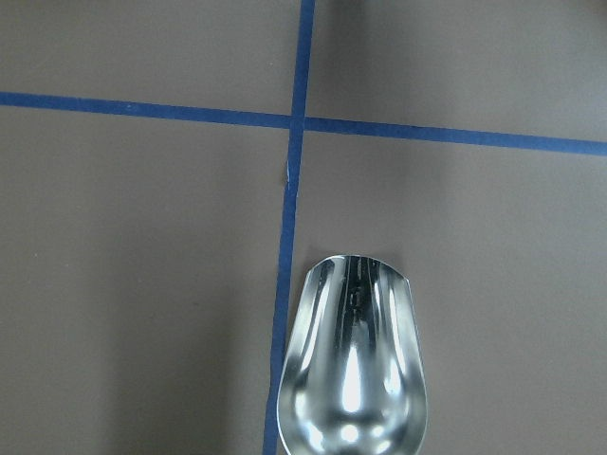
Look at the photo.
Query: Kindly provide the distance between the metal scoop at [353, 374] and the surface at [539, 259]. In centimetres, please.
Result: 16.4 centimetres
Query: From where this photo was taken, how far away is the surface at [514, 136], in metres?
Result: 0.329 metres
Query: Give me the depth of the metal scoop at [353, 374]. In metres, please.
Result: 0.303 metres
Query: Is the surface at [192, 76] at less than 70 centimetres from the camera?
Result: yes
